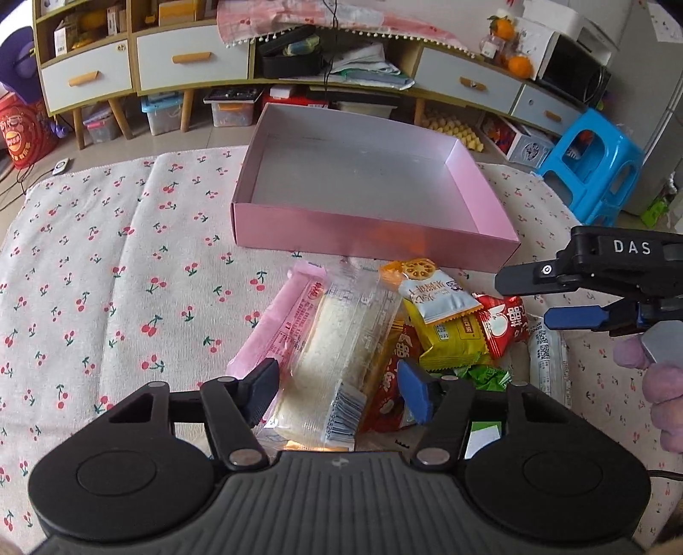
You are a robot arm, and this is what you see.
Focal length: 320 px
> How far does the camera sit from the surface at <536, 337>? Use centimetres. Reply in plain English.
The depth of the surface at <536, 337> is 23.8 centimetres.
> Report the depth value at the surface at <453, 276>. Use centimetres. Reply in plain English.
The surface at <453, 276> has a depth from the camera of 27.4 centimetres.
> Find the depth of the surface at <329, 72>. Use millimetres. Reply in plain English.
From the lens, the surface at <329, 72> is about 837 millimetres away.
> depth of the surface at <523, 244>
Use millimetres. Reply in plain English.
Looking through the camera, the surface at <523, 244> is about 327 millimetres away.
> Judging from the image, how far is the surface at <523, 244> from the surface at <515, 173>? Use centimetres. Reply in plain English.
From the surface at <523, 244> to the surface at <515, 173> it is 17.6 centimetres.
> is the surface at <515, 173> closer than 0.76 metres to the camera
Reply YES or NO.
YES
